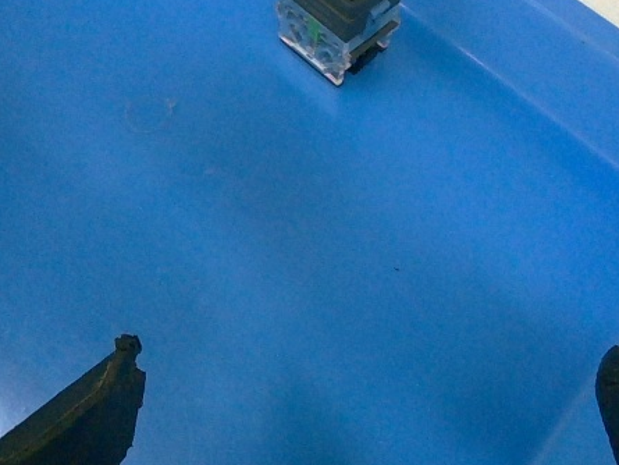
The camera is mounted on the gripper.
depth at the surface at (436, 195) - 19.2 cm.
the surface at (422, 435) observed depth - 16.0 cm.
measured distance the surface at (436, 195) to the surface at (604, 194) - 6.1 cm.
